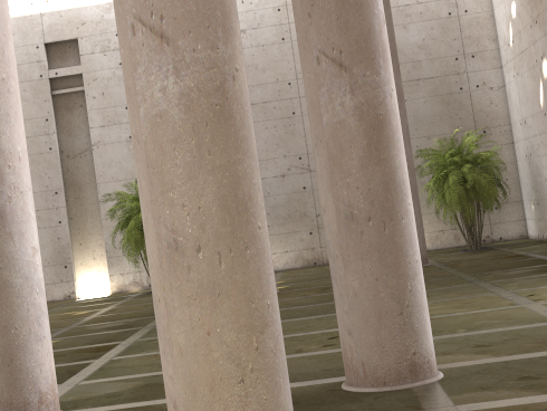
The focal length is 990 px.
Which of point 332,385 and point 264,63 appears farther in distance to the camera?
point 264,63

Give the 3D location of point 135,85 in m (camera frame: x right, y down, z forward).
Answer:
(-0.87, -0.75, 6.16)

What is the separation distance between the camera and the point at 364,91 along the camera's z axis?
332 inches

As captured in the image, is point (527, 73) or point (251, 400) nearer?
point (251, 400)

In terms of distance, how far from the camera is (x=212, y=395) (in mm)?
6017

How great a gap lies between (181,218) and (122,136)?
2223 centimetres

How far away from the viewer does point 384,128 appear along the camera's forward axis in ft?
27.8

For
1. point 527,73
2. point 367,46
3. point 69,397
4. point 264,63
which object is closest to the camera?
point 367,46

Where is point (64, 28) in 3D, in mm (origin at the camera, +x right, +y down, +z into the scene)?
(-5993, -5065, 27935)

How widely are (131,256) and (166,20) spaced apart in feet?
64.9

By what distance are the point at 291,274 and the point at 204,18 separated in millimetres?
20072

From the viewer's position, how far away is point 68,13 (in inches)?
1100

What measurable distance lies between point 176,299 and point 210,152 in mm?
927

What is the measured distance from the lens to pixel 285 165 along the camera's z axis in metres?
27.7

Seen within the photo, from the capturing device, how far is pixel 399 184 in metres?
8.53

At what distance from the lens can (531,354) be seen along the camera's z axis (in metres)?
9.20

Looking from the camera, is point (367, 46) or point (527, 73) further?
point (527, 73)

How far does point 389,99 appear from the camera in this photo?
28.1 feet

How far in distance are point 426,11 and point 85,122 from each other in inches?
399

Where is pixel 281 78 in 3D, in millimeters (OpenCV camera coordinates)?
(229, -3558, 27693)

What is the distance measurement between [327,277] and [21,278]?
47.3ft

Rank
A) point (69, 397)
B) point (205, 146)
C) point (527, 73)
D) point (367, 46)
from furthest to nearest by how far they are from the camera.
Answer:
1. point (527, 73)
2. point (69, 397)
3. point (367, 46)
4. point (205, 146)

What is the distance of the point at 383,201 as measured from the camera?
8.43 metres
